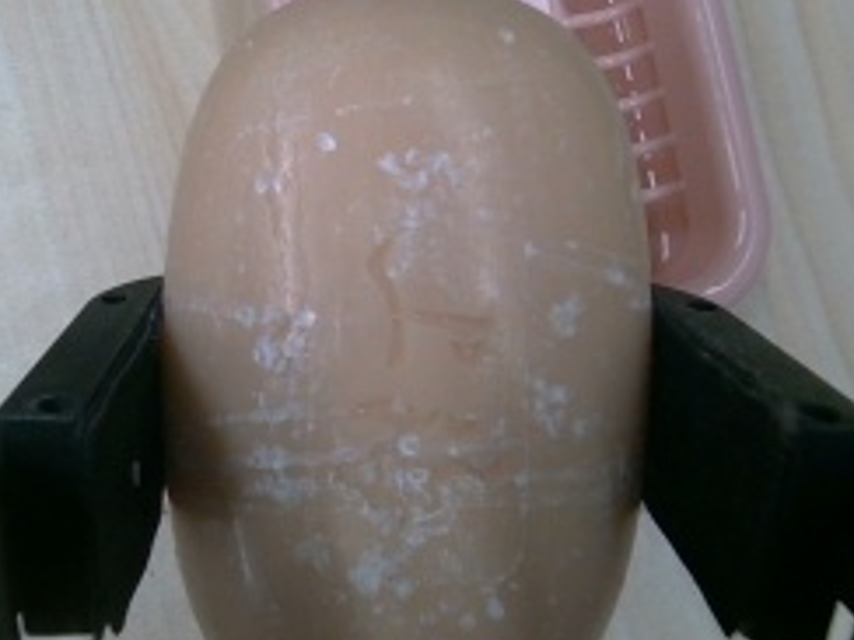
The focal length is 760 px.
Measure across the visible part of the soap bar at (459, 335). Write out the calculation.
Physical size ≈ 5.0 cm
Opposite edges: (166, 335), (649, 335)
Apparent size = 649 − 166 = 483 px
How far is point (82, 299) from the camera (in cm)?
17.2
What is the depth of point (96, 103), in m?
0.17
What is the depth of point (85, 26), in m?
0.18
